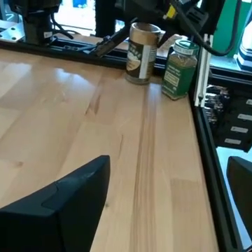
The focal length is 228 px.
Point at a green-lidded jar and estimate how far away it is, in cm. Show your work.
Position in the image: (180, 67)
Endpoints: (170, 98), (188, 41)
Span in the image = √((188 − 170)² + (98 − 41)²) = 60 px
True span ≈ 11.1 cm
Distance = focal length × true span / span in the image = 228 × 11.1 / 60 = 42.2 cm
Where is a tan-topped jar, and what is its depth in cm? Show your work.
Position in the image: (143, 52)
Endpoints: (127, 51), (156, 56)
Span in the image = √((156 − 127)² + (56 − 51)²) = 29 px
True span ≈ 5.6 cm
Distance = focal length × true span / span in the image = 228 × 5.6 / 29 = 44.0 cm
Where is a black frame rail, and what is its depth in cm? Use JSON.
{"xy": [209, 141], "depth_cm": 37.4}
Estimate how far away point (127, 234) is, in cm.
23.3
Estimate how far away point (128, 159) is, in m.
0.314
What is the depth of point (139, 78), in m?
0.467
